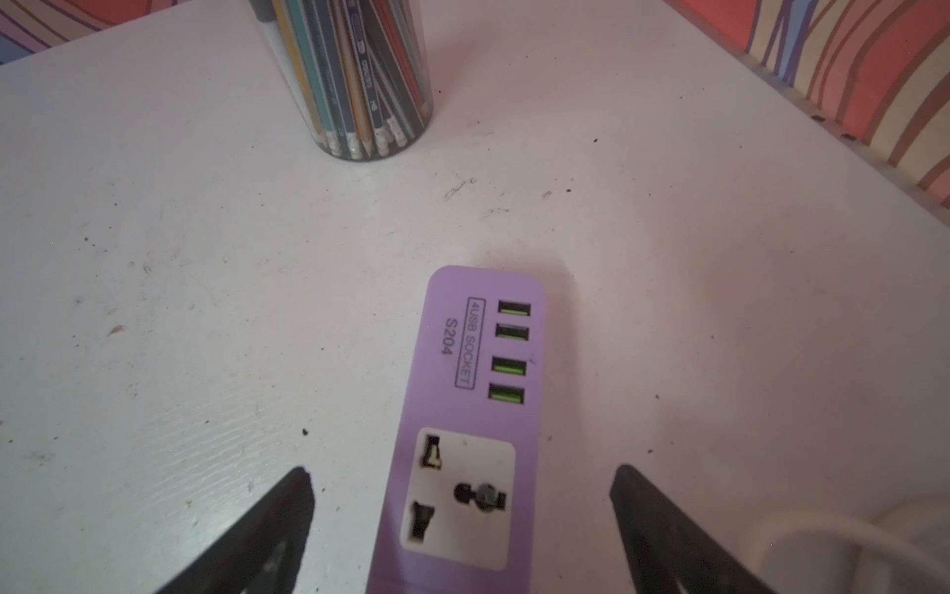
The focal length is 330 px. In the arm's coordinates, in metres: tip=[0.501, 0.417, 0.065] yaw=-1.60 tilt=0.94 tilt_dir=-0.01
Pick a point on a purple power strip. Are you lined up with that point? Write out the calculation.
Purple power strip: at (473, 411)
Where the gripper would land if lowered vertically: (462, 485)
Offset right in the picture ~ 0.003 m
Offset up in the picture ~ 0.022 m
Picture right, in the arm's axes = (cos(yaw), sin(yaw)) = (cos(-1.60), sin(-1.60)) = (-0.029, -1.000)
Picture up, in the arm's axes = (-sin(yaw), cos(yaw)) = (1.000, -0.029)
Move = offset right * picture right + offset up * picture up = 0.003 * (-0.029, -1.000) + 0.022 * (1.000, -0.029) = (0.022, -0.004) m
Target = tip + move = (0.501, 0.417) + (0.022, -0.004) = (0.523, 0.413) m
Length of the move = sqrt(0.022**2 + (-0.004)**2) = 0.022 m
Lined up (within 0.02 m)? 0.022 >= 0.02, so no
